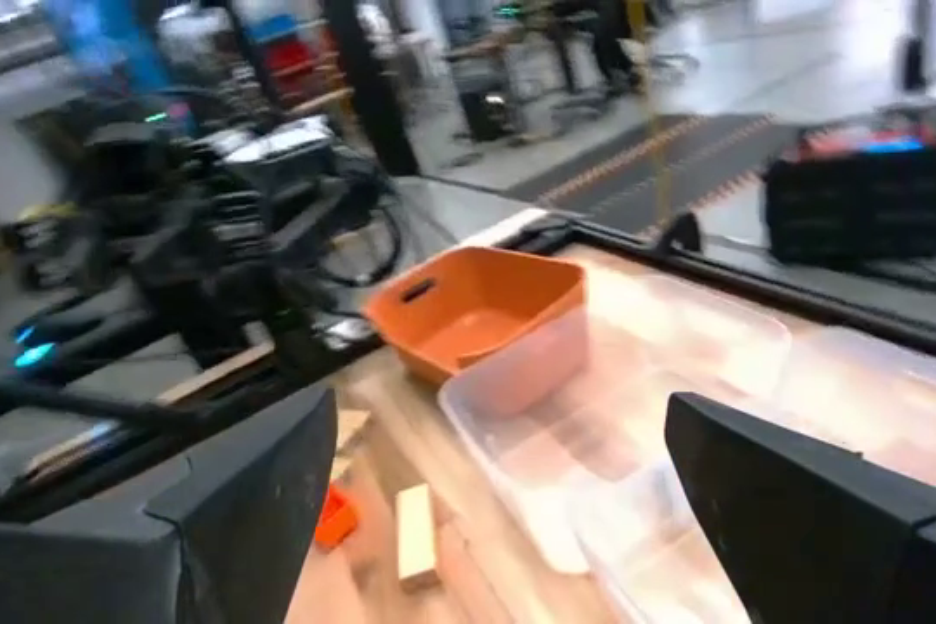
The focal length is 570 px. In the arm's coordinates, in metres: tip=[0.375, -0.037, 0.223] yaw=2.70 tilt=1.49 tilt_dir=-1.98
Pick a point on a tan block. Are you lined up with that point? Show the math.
Tan block: at (415, 527)
Spot straight below the gripper: below the image
Offset right in the image ≈ -0.120 m
Offset up in the image ≈ 0.195 m
Image right, in the arm's axes = (cos(yaw), sin(yaw)) = (cos(2.70), sin(2.70)) = (-0.904, 0.427)
Image up, in the arm's axes = (-sin(yaw), cos(yaw)) = (-0.427, -0.904)
Move = offset right · image right + offset up · image up = -0.120 · (-0.904, 0.427) + 0.195 · (-0.427, -0.904) = (0.025, -0.228) m
Goal = tip + move = (0.375, -0.037) + (0.025, -0.228) = (0.400, -0.265) m
Distance to move = √(0.025² + (-0.228)²) = 0.229 m
Lined up (within 0.02 m)? 0.229 ≥ 0.02, so no
